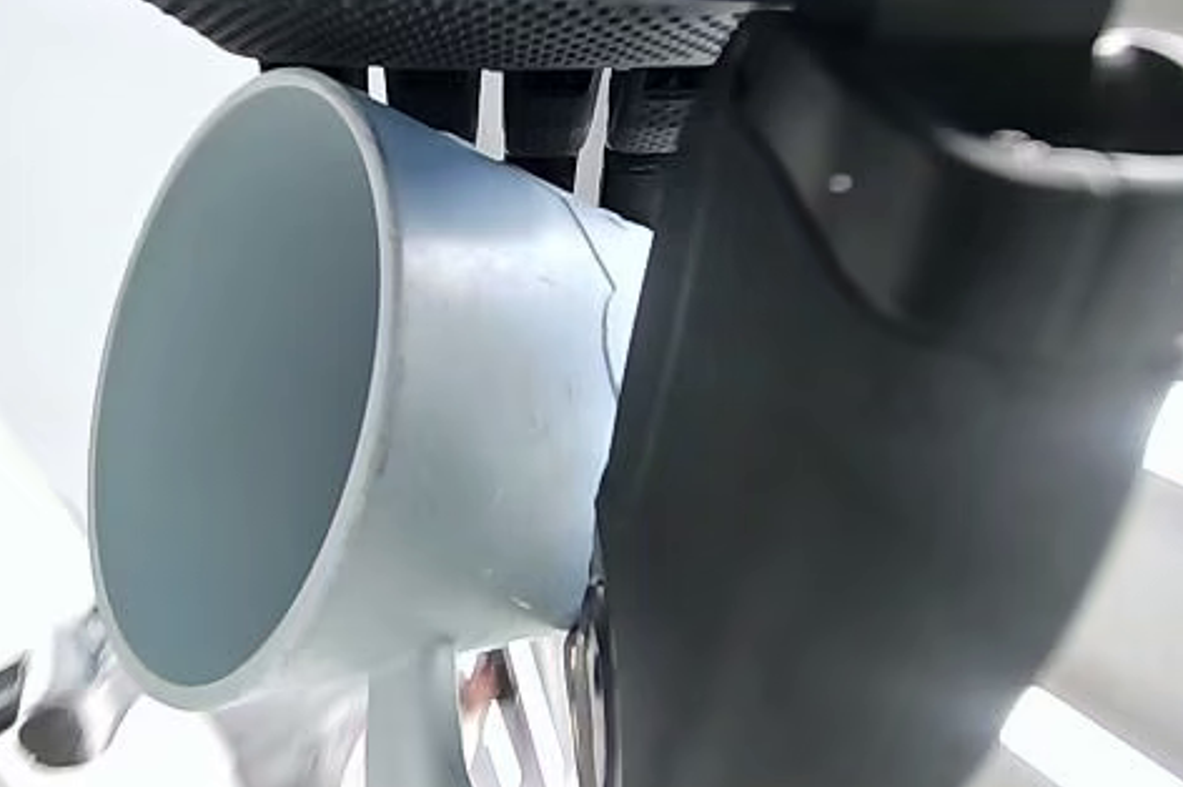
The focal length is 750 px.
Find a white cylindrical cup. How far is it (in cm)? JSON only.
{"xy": [379, 434], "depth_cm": 6.7}
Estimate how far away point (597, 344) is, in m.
0.092
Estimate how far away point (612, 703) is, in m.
0.066
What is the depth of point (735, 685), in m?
0.058
